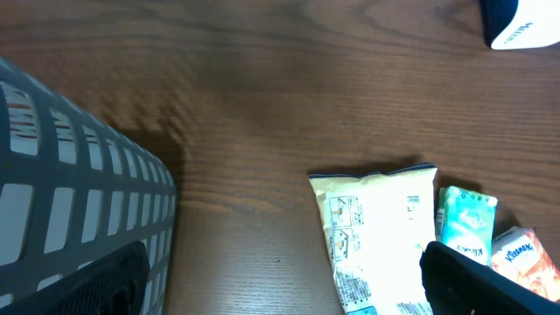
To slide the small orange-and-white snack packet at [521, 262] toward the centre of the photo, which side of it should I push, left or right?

Right.

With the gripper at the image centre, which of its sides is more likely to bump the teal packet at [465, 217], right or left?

Right.

